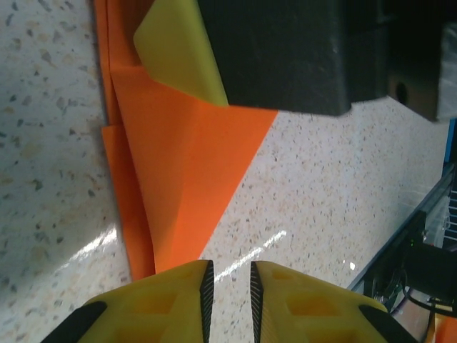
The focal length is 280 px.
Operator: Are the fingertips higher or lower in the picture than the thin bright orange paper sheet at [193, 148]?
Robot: lower
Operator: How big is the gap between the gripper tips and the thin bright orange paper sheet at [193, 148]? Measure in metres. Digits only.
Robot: 0.060
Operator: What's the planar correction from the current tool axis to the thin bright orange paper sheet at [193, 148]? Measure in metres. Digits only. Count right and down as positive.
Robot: -0.019, -0.024
